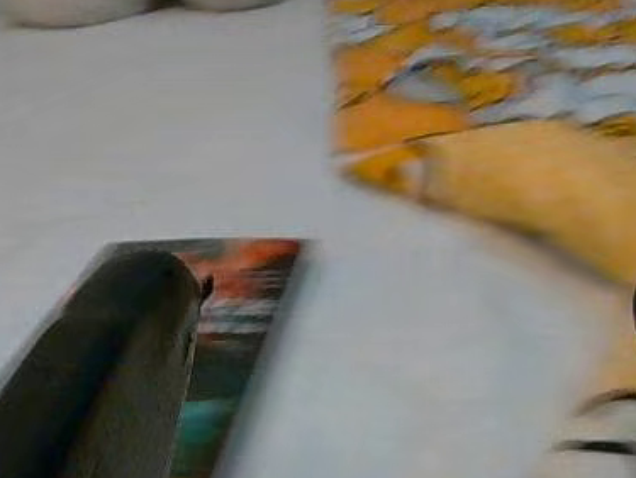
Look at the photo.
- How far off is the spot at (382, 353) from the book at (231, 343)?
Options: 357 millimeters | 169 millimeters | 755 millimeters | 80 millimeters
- 80 millimeters
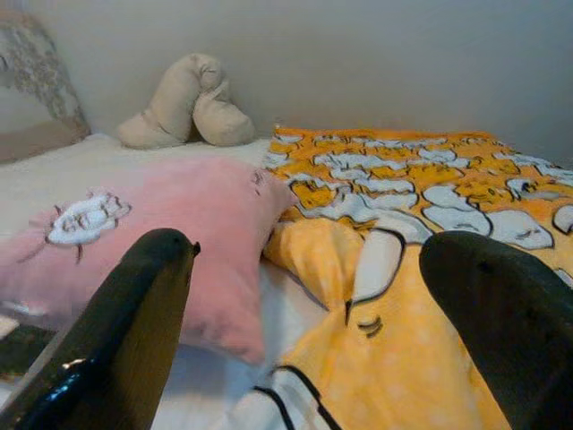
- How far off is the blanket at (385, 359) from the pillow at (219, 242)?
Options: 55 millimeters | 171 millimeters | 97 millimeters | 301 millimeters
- 171 millimeters
